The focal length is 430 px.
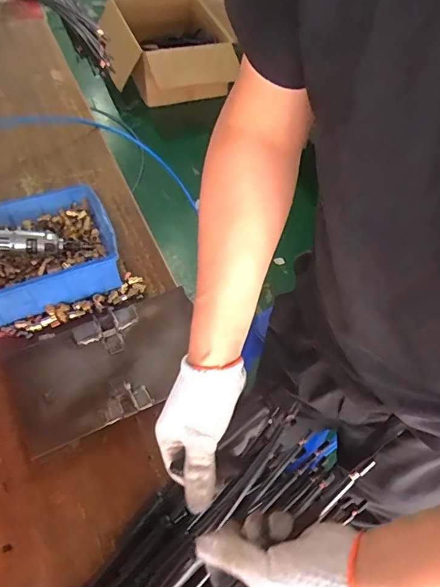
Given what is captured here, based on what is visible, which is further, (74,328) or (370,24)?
(74,328)

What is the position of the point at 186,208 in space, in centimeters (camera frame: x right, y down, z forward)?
(-14.0, -36.1, 189.2)

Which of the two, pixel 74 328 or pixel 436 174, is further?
pixel 74 328

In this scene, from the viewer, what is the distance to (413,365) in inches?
13.87

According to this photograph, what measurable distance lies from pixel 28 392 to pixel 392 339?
0.504 metres

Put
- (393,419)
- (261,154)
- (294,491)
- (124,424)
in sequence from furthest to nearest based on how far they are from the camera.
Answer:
1. (124,424)
2. (294,491)
3. (393,419)
4. (261,154)

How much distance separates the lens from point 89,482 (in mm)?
601

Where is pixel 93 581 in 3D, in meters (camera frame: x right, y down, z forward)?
(-0.141, 0.323, 0.480)

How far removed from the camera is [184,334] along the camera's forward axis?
662 millimetres

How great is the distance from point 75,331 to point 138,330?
99mm

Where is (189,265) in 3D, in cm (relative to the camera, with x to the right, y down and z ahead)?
(-12.2, -11.0, 180.1)

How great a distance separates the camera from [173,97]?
8.494 feet

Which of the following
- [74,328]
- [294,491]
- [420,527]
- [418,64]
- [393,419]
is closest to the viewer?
[418,64]

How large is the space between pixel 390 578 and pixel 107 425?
1.336 ft

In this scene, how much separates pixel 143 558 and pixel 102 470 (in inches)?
6.45

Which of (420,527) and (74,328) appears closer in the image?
(420,527)

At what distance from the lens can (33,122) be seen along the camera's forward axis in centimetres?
96.7

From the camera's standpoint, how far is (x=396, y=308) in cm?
33.1

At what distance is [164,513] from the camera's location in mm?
508

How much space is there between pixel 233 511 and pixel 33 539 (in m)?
0.263

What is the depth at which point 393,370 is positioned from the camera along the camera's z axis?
0.382 metres

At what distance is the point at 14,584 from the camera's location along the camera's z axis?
19.48 inches
